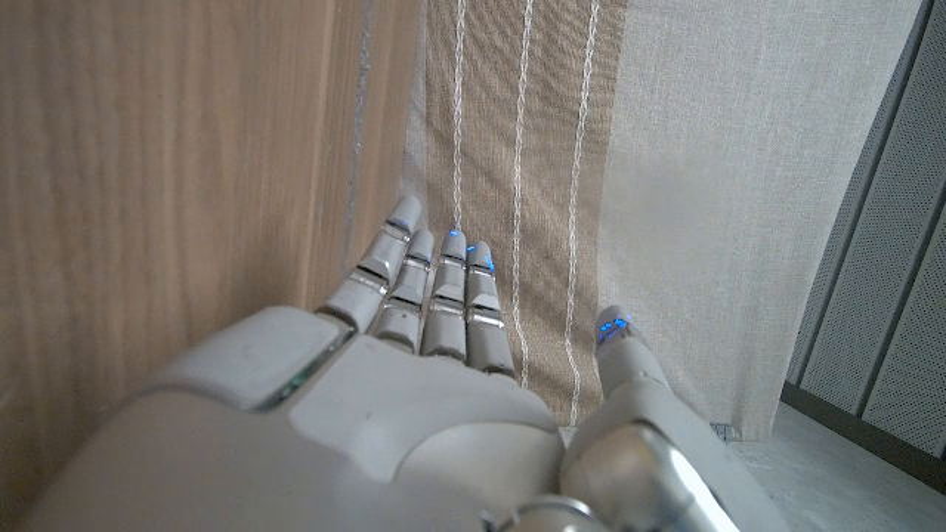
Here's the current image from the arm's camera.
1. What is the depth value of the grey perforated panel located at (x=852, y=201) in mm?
The camera is 1121 millimetres from the grey perforated panel located at (x=852, y=201).
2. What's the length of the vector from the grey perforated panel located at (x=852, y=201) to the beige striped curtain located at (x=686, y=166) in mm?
The distance is about 1049 millimetres.
